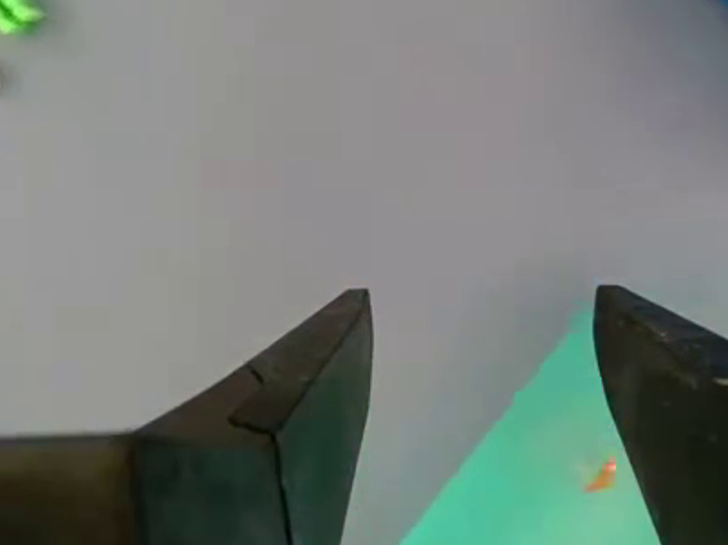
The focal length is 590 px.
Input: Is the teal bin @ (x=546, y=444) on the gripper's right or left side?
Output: right
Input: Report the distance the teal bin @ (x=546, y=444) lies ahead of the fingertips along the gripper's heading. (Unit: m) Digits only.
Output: 0.088
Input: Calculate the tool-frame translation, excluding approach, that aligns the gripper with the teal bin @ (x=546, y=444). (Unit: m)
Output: 0.036 to the right / 0.104 down
